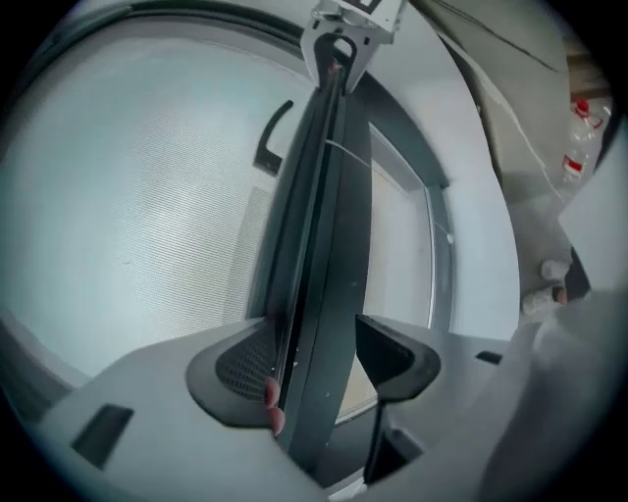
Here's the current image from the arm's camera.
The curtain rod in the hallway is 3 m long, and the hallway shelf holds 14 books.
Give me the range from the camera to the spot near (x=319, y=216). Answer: approximately 0.133m
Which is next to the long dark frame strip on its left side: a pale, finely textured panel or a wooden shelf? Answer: The pale, finely textured panel is next to the dark strip on its left.
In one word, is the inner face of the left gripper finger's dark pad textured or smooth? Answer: Textured
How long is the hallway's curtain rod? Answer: 3 m
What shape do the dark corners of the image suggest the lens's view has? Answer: Round, like a fisheye view
